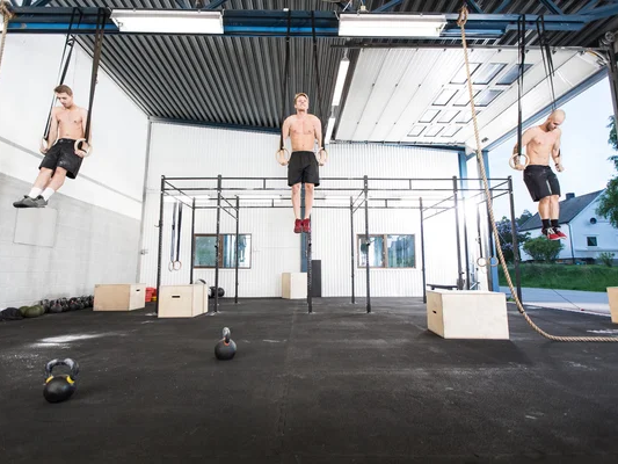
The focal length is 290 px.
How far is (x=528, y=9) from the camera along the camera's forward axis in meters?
5.05

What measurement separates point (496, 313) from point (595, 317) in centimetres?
333

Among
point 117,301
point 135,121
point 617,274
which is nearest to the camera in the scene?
point 117,301

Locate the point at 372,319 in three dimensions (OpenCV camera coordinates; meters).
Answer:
(0.97, 1.34, 4.44)

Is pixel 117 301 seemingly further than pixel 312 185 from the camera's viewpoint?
Yes

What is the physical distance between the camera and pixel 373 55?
5580 mm

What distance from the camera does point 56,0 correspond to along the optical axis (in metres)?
5.04

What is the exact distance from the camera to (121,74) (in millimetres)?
7334

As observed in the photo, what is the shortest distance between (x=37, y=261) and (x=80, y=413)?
5.79m

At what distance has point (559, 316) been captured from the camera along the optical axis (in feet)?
16.7

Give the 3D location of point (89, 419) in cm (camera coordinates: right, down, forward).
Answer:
(-104, 89, 137)

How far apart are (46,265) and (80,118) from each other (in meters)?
4.05

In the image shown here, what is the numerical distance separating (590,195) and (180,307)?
28.1 m

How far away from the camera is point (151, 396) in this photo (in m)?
1.64

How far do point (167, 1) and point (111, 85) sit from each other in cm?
387

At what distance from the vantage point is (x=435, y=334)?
332cm

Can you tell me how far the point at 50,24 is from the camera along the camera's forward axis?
11.8 feet

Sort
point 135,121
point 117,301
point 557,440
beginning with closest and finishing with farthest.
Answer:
point 557,440 < point 117,301 < point 135,121

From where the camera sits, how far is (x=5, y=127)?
4.92 metres

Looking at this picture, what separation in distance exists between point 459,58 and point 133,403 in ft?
23.0

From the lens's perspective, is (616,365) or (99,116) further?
(99,116)

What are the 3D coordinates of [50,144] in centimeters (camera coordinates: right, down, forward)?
(-290, -98, 324)
